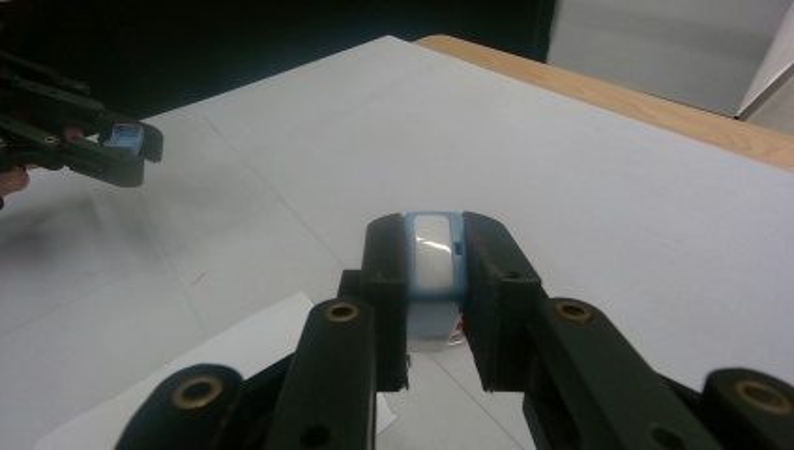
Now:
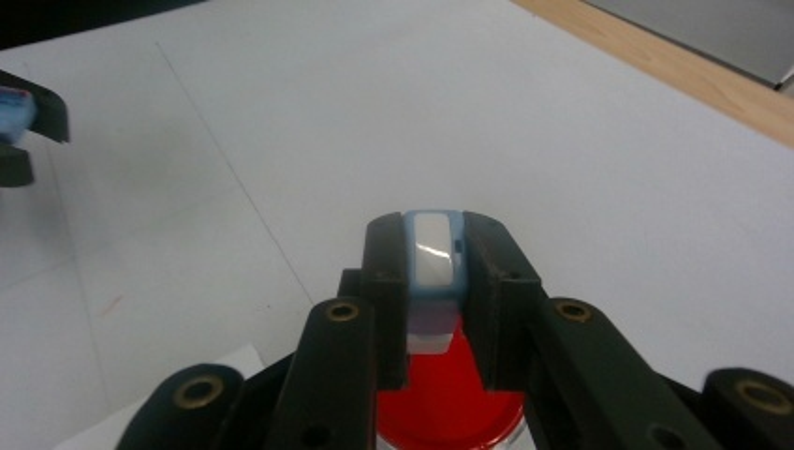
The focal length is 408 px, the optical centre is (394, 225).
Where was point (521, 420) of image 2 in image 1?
hidden
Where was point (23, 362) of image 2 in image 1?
[138, 318]
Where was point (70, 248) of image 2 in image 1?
[160, 250]
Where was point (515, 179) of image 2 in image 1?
[483, 175]
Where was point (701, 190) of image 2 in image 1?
[621, 168]
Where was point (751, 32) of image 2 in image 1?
[700, 79]
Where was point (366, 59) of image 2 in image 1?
[364, 112]
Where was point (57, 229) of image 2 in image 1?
[148, 240]
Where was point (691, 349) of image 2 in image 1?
[617, 263]
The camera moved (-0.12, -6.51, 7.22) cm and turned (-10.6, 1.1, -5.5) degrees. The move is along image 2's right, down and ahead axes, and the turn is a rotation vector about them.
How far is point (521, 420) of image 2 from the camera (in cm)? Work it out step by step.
Same point in image 1: hidden, so can't triangulate
Depth ≈ 15.1 cm
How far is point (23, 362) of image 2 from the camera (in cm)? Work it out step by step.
Same point in image 1: (138, 318)
Lens distortion: small
Corrected for the turn = (138, 318) rotated by (10.6, -1.1, 5.5) degrees = (128, 217)
Disparity in y = 217 - 362 = -145 px
Pixels from centre = 217 - 225 = -8 px
Depth = (focal length × move down - pixels from centre × move ahead) / disparity = (408 × (-6.51) - (-8) × 7.22) / (-145) = (-2656.08 - (-57.76)) / (-145) = -2598.32 / (-145) = 17.9 cm
